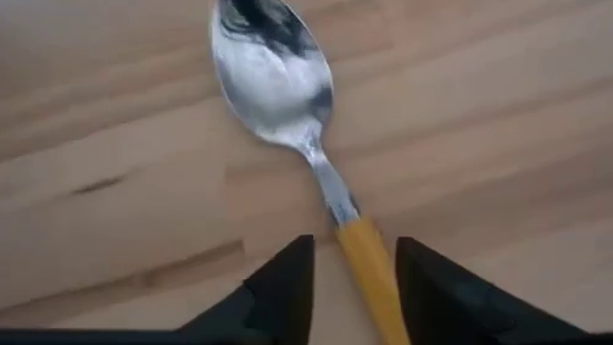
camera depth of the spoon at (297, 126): 151 mm.
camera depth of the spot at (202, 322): 61 mm.
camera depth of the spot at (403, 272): 96 mm.
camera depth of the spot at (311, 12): 173 mm.
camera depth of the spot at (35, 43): 175 mm.
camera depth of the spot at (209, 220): 160 mm.
